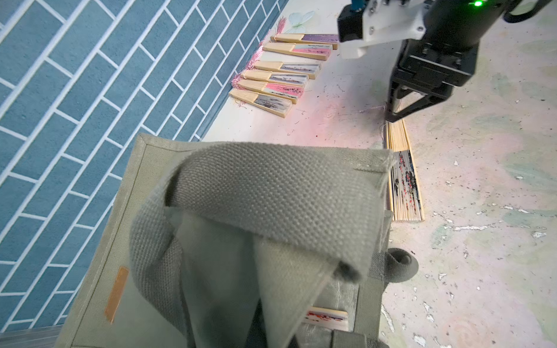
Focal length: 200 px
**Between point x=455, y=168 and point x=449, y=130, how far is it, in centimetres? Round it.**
It comes to 6 centimetres.

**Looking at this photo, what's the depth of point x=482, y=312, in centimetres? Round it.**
It's about 23 centimetres away.

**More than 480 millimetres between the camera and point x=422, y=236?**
no

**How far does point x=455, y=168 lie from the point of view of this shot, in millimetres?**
About 298 millimetres from the camera.

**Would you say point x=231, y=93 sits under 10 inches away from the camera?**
no

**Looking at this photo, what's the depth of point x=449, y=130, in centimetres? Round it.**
I'd say 32 centimetres.

